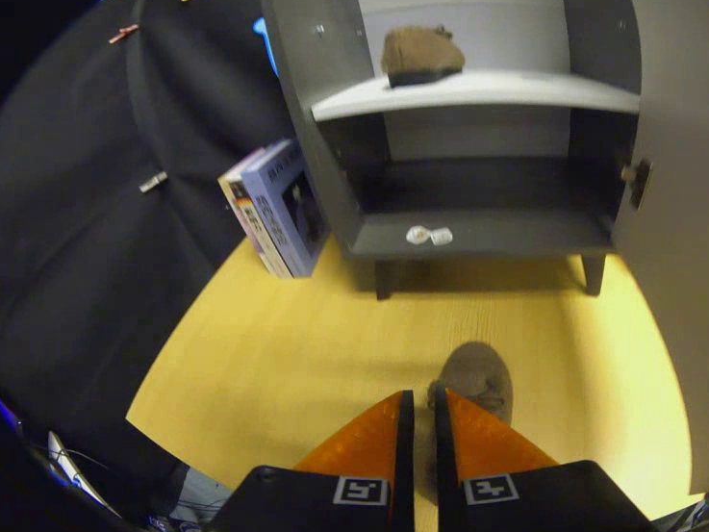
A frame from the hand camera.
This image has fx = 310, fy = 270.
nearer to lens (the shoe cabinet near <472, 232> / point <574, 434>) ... point <574, 434>
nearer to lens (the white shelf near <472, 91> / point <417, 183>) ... the white shelf near <472, 91>
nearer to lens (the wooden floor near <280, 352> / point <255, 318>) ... the wooden floor near <280, 352>
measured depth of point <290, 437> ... 33 cm
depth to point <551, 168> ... 44 cm
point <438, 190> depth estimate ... 46 cm
